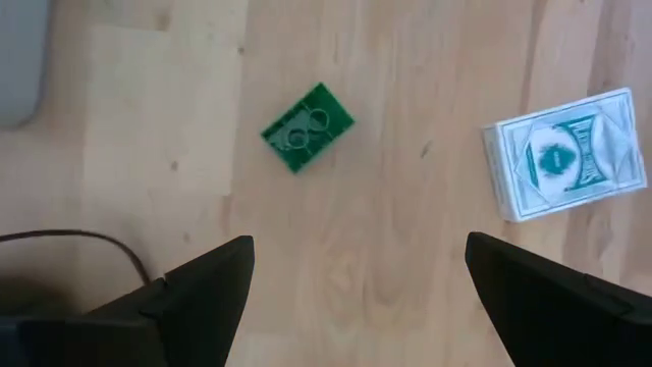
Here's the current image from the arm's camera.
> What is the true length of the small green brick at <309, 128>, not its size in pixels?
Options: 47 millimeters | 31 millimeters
47 millimeters
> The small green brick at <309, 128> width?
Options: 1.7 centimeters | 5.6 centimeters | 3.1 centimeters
3.1 centimeters
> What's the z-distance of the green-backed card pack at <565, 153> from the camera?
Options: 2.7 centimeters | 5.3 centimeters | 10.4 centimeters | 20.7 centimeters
20.7 centimeters
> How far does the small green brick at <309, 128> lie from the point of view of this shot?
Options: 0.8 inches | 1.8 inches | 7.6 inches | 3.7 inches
7.6 inches
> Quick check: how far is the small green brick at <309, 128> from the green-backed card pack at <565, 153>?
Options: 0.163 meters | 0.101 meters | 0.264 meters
0.163 meters
